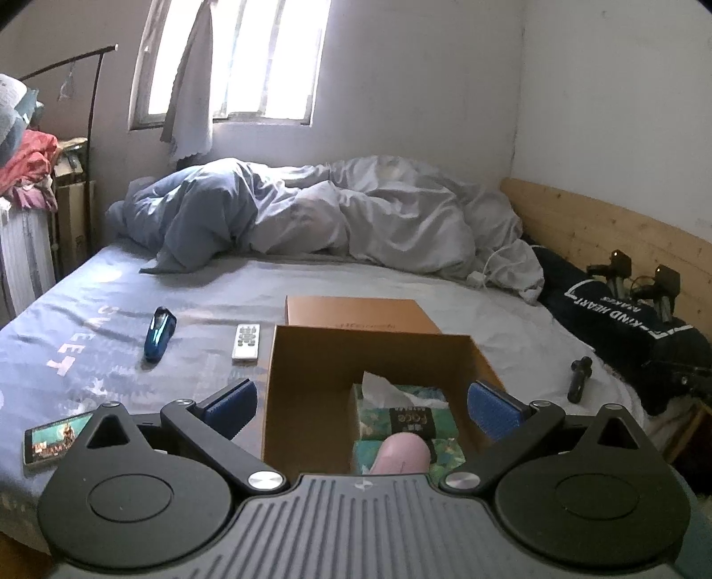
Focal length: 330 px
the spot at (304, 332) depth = 42.3 centimetres
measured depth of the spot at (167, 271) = 81.2 centimetres
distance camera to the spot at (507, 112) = 143.9 centimetres
